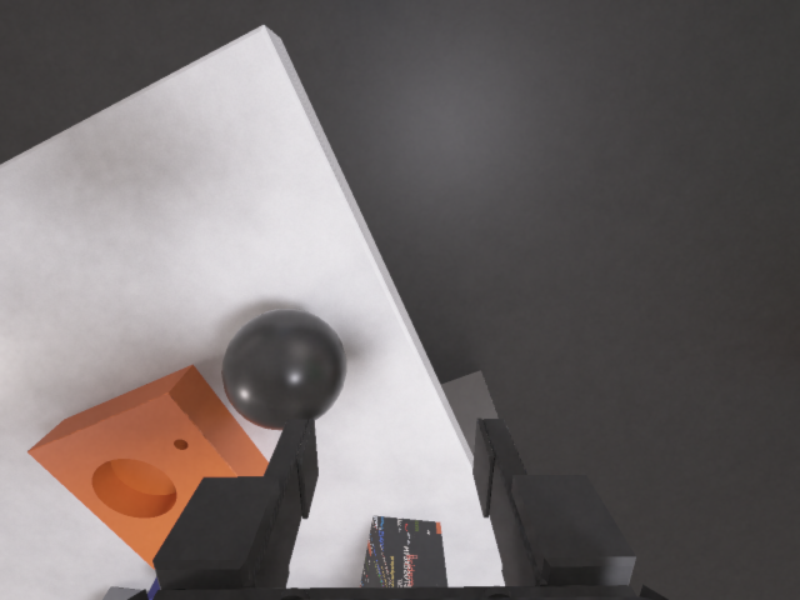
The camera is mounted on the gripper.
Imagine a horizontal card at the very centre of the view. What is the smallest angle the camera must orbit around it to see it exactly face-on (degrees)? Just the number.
23

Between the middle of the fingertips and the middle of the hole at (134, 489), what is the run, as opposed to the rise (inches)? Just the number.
6.8

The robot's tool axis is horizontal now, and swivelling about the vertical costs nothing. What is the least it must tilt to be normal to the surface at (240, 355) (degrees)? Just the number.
38

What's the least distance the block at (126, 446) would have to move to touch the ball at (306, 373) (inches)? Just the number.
1.3

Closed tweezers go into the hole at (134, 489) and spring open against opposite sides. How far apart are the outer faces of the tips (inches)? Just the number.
1.8

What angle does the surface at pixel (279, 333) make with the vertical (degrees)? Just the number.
26

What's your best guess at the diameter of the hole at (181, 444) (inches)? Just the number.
0.3

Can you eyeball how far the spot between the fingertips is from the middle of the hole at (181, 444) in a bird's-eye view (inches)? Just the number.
5.1

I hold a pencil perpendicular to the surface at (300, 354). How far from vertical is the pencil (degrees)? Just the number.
51

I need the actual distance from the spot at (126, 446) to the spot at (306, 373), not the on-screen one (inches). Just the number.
4.9

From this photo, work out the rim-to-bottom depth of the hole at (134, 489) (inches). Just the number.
0.6

